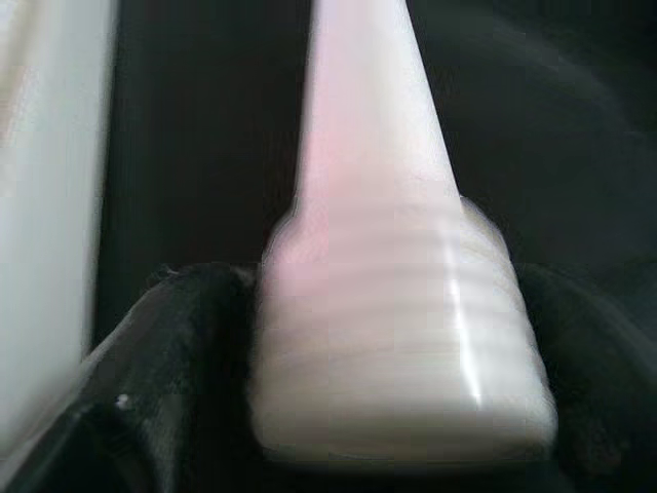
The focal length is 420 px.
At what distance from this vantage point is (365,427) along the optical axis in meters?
0.060

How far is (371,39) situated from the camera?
0.362 ft

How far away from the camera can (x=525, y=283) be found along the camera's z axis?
0.249 feet

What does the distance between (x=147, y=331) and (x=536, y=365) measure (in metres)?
0.062

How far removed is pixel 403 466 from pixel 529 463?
0.068 ft

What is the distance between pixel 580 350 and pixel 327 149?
2.33 inches

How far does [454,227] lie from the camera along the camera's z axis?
0.073 meters

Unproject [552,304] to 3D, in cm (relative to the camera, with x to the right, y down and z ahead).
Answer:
(3.9, 1.1, 7.0)

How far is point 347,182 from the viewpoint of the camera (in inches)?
3.12

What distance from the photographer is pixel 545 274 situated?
0.075 metres

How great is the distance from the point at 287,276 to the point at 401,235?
2.1cm

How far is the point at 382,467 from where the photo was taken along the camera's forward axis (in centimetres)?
6.9

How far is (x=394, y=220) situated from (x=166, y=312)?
4.1cm

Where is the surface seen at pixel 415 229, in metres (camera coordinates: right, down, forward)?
(0.015, -0.002, 0.070)

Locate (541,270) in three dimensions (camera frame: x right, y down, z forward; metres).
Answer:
(0.040, 0.005, 0.076)

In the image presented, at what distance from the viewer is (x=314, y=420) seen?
62 mm

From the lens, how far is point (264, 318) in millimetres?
75

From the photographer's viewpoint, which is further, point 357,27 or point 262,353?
point 357,27

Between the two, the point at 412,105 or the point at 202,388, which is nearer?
the point at 202,388

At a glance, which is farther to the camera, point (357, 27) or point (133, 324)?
point (357, 27)

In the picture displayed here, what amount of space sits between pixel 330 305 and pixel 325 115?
0.049m
